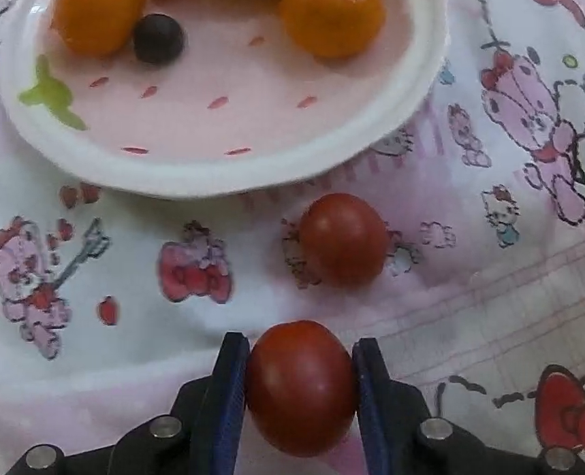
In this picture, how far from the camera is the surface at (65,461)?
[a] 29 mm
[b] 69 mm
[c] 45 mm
b
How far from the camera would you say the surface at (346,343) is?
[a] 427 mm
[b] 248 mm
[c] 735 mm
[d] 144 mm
d
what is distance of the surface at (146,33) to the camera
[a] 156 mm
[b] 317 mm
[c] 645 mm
a
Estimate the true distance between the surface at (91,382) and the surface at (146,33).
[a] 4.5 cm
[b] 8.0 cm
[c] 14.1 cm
c
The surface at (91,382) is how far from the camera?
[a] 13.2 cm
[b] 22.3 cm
a
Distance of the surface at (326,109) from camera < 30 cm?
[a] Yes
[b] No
a
